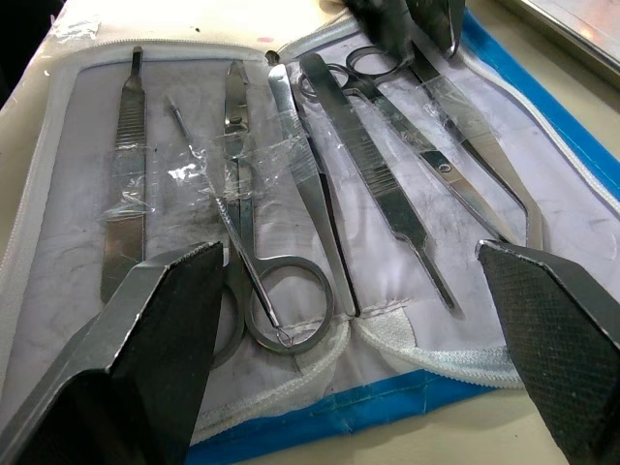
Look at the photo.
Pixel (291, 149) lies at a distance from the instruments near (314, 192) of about 2.0 cm.
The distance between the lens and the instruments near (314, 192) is 11.6 cm.
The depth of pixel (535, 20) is 18.0 cm.
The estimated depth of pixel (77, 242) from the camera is 10.3 cm.
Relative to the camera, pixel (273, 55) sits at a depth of 16.4 cm.
